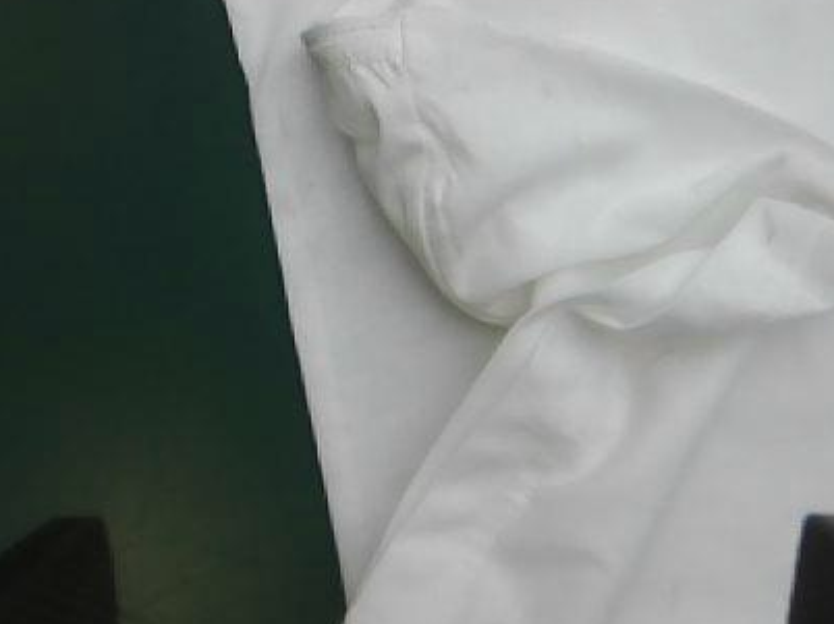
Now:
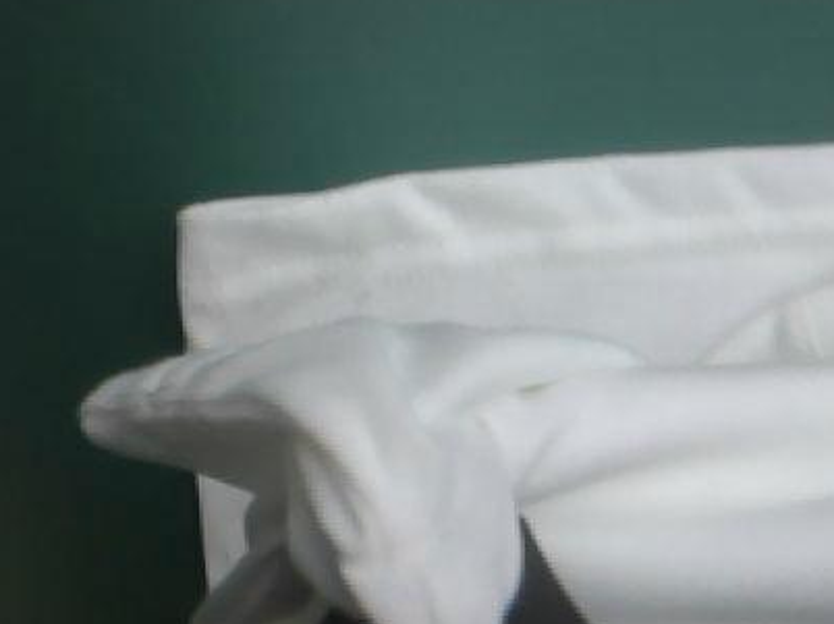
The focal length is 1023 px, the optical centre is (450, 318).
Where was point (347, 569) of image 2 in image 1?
moved
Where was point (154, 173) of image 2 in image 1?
out of view
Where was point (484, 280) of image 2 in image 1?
out of view
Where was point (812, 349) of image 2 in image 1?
out of view
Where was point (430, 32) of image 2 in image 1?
out of view
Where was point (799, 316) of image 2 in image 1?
out of view
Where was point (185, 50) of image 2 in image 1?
out of view
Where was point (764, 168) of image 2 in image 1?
out of view
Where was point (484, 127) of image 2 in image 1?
out of view
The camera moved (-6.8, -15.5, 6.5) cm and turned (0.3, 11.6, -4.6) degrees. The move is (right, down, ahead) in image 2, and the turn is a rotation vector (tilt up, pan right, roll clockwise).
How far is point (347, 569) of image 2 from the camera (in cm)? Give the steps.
Same point in image 1: it moved, so can't triangulate
Estimated depth ≈ 9.6 cm
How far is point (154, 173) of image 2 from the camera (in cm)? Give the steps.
Same point in image 1: out of view, so can't triangulate
Estimated depth ≈ 21.4 cm
